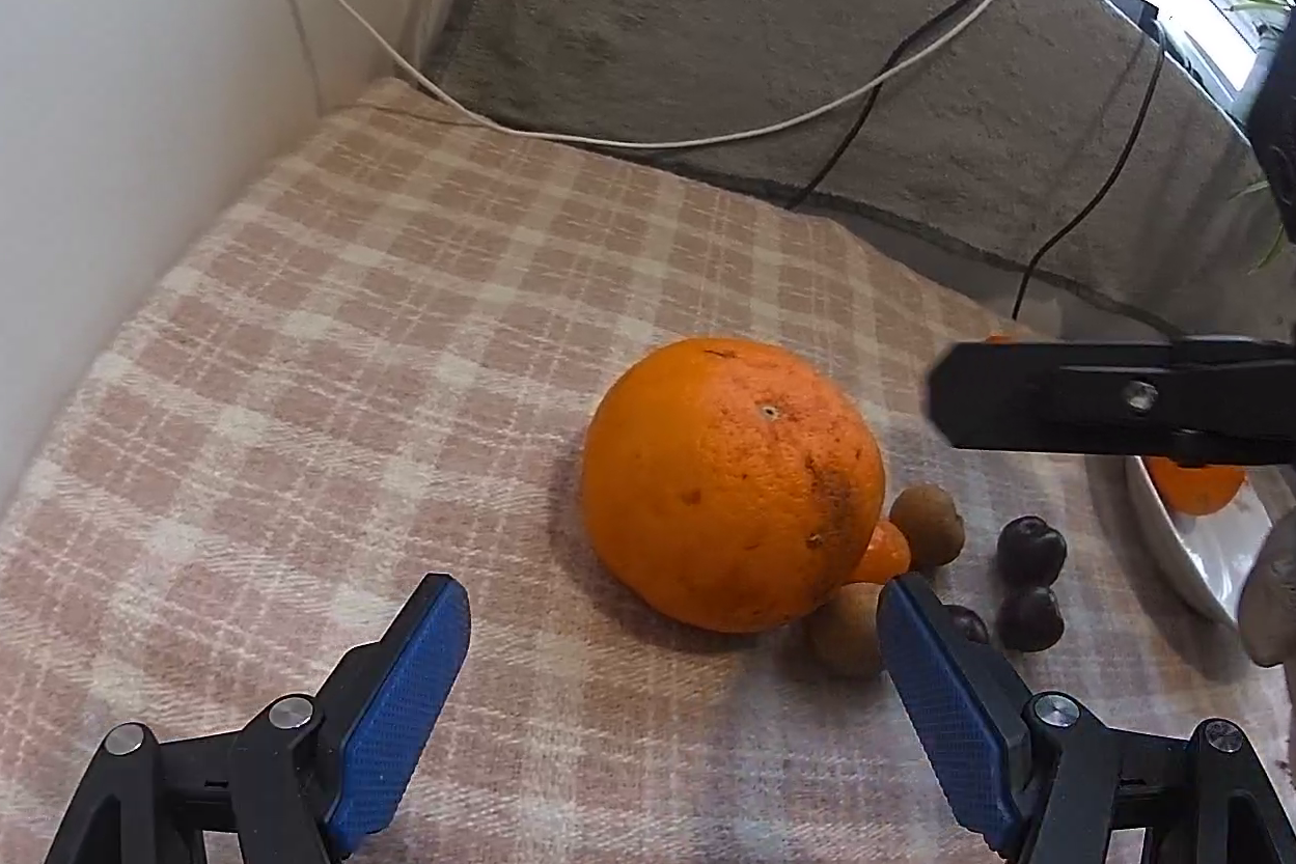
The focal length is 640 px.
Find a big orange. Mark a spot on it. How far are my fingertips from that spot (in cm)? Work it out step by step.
Where the fingertips would meet: pixel (673, 576), depth ≈ 13.1 cm
Big orange: pixel (728, 468), depth ≈ 12.7 cm
Ahead = object depth - fingertip depth = 12.7 - 13.1 = -0.4 cm
Right of the fingertips ≈ 1.1 cm
Down from the fingertips ≈ -2.3 cm
Total distance = √(ahead² + right² + down²) = √((-0.4)² + 1.1² + (-2.3)²) = 2.6 cm
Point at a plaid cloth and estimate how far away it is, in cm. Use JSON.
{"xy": [660, 843], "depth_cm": 11.4}
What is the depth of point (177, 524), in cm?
11.7
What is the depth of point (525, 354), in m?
0.194
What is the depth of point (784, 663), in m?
0.156
